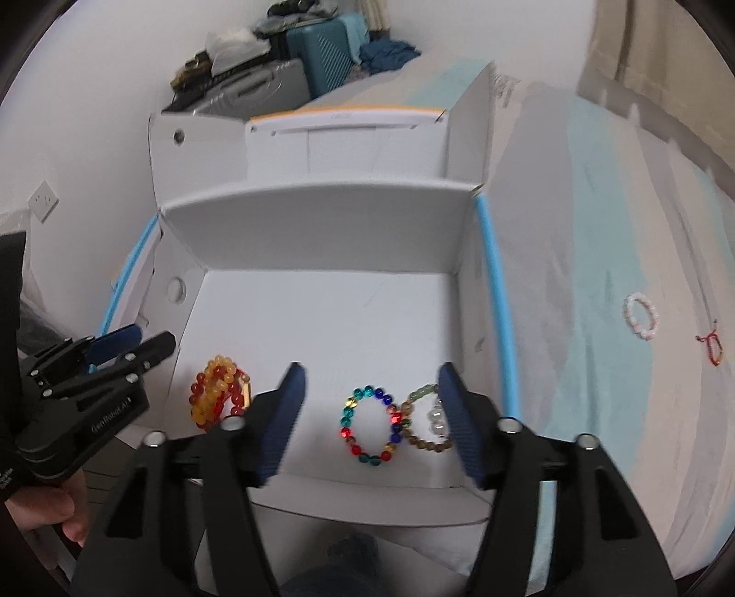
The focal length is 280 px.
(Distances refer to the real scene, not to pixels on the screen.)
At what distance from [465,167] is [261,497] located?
0.336 m

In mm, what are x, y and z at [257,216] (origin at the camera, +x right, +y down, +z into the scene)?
(-117, -82, 254)

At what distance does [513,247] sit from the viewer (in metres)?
0.327

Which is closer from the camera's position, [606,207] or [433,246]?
[433,246]

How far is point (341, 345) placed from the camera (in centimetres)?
27.7

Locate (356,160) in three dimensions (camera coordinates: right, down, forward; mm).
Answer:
(-30, -223, 414)

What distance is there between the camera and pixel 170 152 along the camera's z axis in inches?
9.44

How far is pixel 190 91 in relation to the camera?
0.500 m

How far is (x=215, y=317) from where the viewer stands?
30.3cm

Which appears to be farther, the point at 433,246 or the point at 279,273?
the point at 279,273

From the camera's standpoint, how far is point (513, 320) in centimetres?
27.6

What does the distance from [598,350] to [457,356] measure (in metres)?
0.176

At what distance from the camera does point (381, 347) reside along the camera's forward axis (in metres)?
0.273

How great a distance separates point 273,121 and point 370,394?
0.445 metres

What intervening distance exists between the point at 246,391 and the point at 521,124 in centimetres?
79.6

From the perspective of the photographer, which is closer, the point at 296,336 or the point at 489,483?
the point at 489,483

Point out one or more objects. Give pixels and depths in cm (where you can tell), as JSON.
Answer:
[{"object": "rainbow bracelet", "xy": [371, 424]}, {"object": "white bracelet", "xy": [641, 318]}, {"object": "pale bracelet", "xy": [426, 422]}, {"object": "red string", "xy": [711, 348]}, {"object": "bed", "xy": [596, 256], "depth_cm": 31.5}]

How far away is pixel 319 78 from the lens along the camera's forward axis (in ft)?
2.424
